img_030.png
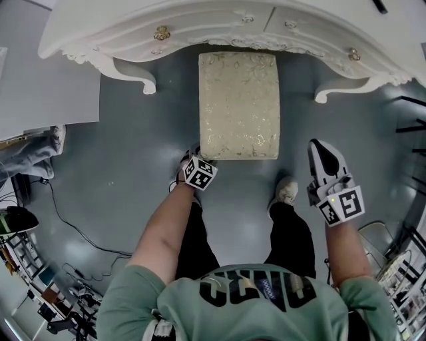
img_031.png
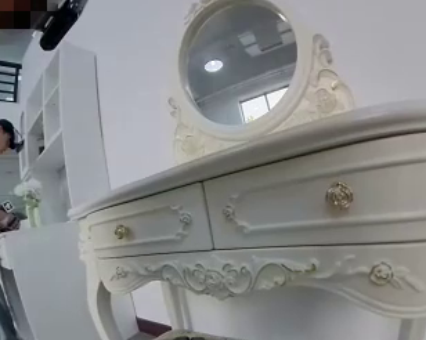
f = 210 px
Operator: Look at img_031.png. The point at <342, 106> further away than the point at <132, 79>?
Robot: no
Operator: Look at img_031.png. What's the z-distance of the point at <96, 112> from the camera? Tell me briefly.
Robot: 120.8 centimeters or so.
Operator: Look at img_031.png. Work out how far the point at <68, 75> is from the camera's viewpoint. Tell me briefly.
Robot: Looks like 110.5 centimeters.
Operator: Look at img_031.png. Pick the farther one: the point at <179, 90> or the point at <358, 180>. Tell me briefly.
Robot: The point at <179, 90>, by depth.
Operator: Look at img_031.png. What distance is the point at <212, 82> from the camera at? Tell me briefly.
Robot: Estimated at 84.3 centimeters.
